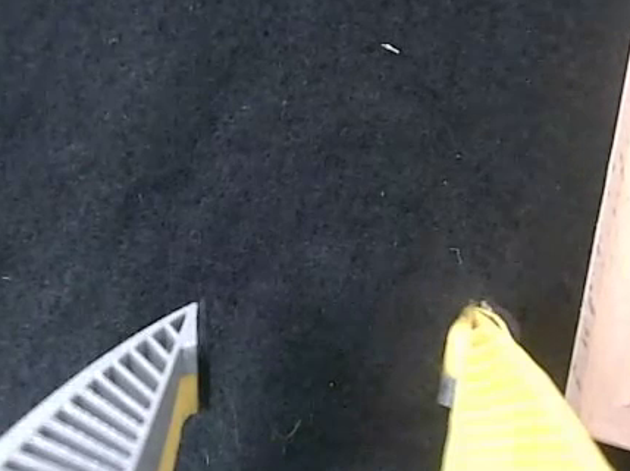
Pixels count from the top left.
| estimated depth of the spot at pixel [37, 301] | 14.8cm |
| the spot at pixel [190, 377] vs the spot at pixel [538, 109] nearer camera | the spot at pixel [190, 377] |
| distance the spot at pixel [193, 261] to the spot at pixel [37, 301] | 3.7cm |
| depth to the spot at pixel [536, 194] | 15.8cm |
